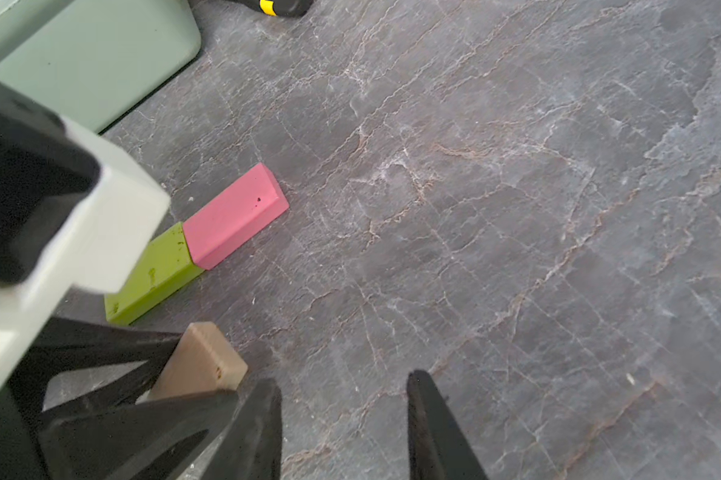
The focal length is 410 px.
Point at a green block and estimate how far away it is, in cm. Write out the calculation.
Location: (166, 271)
Edge pixels: (105, 307), (188, 249)
Apparent span = sqrt((188 - 105)^2 + (307 - 249)^2) = 101 px
Actual span ≈ 5.9 cm
Distance from the camera = focal length * actual span / apparent span = 410 * 5.9 / 101 = 24.0 cm
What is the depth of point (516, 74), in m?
0.22
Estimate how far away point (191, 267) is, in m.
0.23
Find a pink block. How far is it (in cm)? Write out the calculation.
Location: (251, 202)
Edge pixels: (189, 252), (277, 182)
Apparent span = sqrt((277 - 189)^2 + (252 - 182)^2) = 112 px
Actual span ≈ 6.3 cm
Distance from the camera = focal length * actual span / apparent span = 410 * 6.3 / 112 = 23.1 cm
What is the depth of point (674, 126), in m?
0.18
